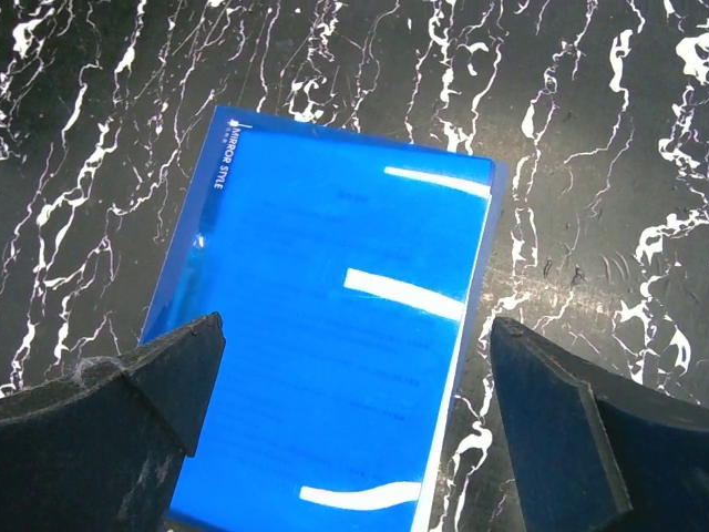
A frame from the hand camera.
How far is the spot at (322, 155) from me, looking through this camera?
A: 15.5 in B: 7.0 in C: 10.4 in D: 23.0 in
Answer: A: 15.5 in
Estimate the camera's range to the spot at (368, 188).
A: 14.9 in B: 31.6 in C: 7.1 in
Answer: A: 14.9 in
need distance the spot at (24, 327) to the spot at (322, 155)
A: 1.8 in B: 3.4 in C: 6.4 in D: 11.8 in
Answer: D: 11.8 in
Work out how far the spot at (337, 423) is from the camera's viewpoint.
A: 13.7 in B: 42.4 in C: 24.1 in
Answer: A: 13.7 in
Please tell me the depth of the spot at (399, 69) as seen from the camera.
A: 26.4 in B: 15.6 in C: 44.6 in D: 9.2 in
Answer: B: 15.6 in
